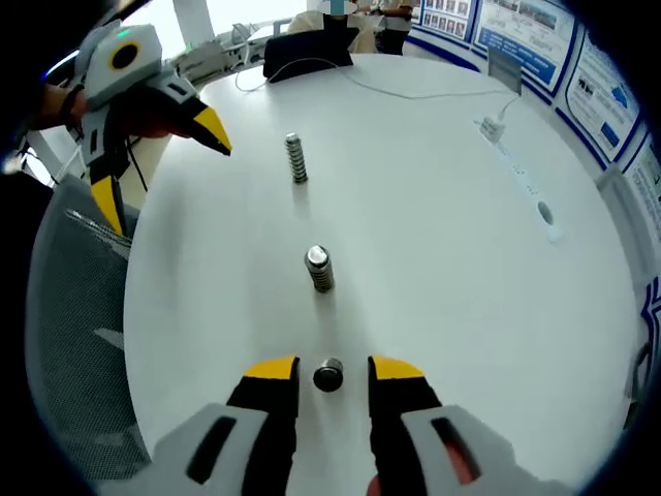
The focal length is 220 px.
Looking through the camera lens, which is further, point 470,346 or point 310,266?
point 470,346

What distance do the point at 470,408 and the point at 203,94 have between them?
803 mm

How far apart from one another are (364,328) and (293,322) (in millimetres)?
55

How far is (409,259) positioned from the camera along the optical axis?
0.602 ft

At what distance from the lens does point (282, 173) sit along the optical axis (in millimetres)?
230

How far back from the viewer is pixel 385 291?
0.173 meters

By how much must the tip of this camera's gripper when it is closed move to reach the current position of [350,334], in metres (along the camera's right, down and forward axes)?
(0.008, -0.001, 0.035)

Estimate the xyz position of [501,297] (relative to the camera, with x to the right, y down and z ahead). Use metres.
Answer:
(0.163, 0.040, 0.165)

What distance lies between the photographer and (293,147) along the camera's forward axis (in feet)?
0.576

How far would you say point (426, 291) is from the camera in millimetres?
171

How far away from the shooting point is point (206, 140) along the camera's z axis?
13.8 cm

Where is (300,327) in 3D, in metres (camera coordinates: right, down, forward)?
(-0.027, 0.056, 0.163)

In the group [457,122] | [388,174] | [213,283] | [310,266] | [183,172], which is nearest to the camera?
[310,266]

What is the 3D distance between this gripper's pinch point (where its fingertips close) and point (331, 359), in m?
0.028

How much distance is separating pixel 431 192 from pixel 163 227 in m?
0.320

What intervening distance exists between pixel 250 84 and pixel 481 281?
0.600 m

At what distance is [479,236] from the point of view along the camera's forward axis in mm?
191

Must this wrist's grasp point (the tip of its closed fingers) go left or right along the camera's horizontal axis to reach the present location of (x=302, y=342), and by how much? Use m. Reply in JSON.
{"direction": "left", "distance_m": 0.029}

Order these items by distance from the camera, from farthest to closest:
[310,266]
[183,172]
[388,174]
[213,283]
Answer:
[183,172]
[388,174]
[213,283]
[310,266]

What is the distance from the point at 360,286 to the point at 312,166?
146mm

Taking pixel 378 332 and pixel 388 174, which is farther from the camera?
pixel 388 174

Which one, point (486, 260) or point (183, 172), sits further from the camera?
point (183, 172)

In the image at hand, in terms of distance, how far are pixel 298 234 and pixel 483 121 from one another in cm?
35.9

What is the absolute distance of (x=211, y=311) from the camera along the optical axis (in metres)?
0.168

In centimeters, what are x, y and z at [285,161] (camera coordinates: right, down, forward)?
(-5.9, -11.3, 23.8)

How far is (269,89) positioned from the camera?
1.139ft

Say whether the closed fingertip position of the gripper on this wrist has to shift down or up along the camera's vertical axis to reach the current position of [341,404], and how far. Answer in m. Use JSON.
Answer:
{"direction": "down", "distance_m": 0.051}
